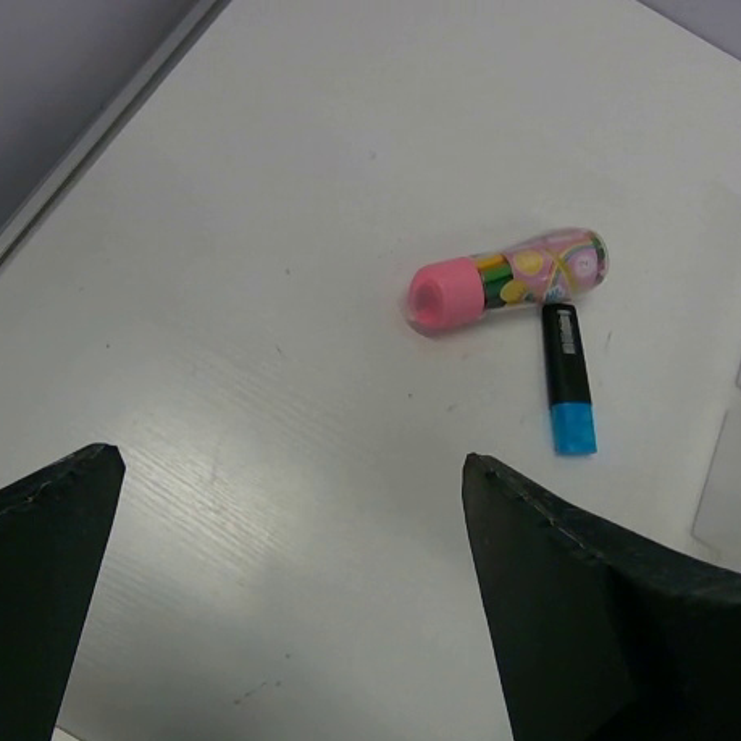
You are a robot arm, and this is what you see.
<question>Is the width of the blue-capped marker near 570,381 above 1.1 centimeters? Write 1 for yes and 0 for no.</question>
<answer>1</answer>
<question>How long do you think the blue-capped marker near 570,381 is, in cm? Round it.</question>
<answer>About 10 centimeters</answer>
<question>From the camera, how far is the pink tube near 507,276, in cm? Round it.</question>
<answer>About 40 centimeters</answer>
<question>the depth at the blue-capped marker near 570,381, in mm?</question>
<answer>About 417 millimeters</answer>
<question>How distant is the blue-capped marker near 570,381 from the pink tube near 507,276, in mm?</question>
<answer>About 83 millimeters</answer>
